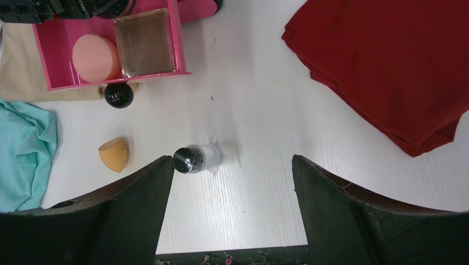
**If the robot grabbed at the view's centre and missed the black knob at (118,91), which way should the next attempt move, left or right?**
left

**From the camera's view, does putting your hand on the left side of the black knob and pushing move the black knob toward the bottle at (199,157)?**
yes

